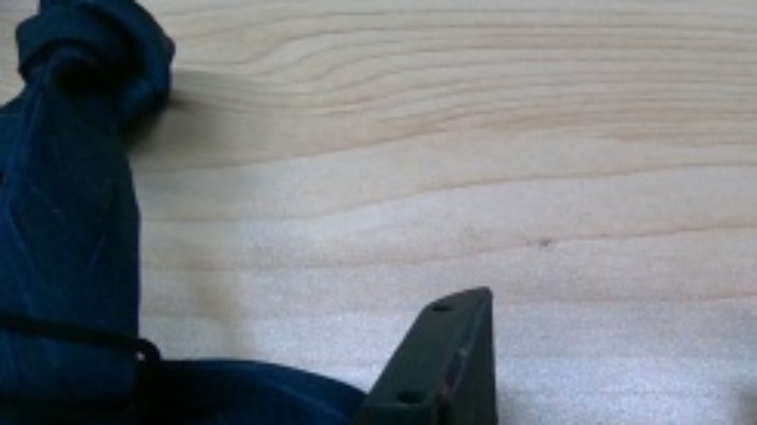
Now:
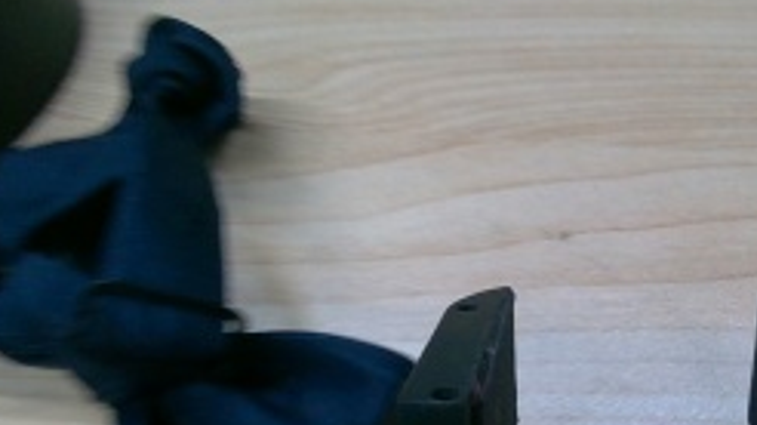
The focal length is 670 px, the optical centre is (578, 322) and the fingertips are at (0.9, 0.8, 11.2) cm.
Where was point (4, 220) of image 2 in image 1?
out of view
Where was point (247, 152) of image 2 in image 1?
[180, 135]
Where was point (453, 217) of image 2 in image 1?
[418, 217]
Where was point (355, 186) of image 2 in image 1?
[305, 178]
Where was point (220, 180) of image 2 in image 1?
[145, 169]
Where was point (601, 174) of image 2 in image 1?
[588, 171]
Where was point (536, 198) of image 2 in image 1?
[514, 198]
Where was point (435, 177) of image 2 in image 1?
[398, 170]
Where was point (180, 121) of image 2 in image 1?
[86, 100]
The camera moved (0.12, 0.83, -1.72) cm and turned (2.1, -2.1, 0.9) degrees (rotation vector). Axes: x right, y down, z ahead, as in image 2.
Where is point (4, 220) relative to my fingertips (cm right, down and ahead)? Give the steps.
Same point in image 1: out of view, so can't triangulate
Depth ≈ 12.0 cm
Right of the camera = (x - centre x) * depth / focal length = (4 - 578) * 12.0 / 670 = -10.3 cm
Down from the camera = (y - centre y) * depth / focal length = (220 - 322) * 12.0 / 670 = -1.8 cm
From the fingertips = (right, down, depth) - fingertips = (-10.3, -1.8, 12.0) - (0.9, 0.8, 11.2) = (-11.2, -2.6, 0.8) cm
Would the fingertips close on that exact spot? no
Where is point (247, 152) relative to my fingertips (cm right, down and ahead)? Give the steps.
Same point in image 1: (180, 135)
Lens distortion: small
With the camera's turn undone = (180, 135) rotated by (-2.1, 2.1, -0.9) degrees = (213, 171)
Shift in x = 213 - 247 = -34 px
Pixels from centre = 213 - 578 = -365 px
Depth = (focal length * move right - pixels from centre * move ahead) / shift = (670 * 0.12 - (-365) * (-1.72)) / (-34) = (80.4 - 627.8) / (-34) = -547.4 / (-34) = 16.1 cm
Right of the camera = (x - centre x) * depth / focal length = (247 - 578) * 16.1 / 670 = -8.0 cm
Down from the camera = (y - centre y) * depth / focal length = (152 - 322) * 16.1 / 670 = -4.1 cm
From the fingertips = (right, down, depth) - fingertips = (-8.0, -4.1, 16.1) - (0.9, 0.8, 11.2) = (-8.9, -4.9, 4.9) cm
Would the fingertips close on that exact spot? no
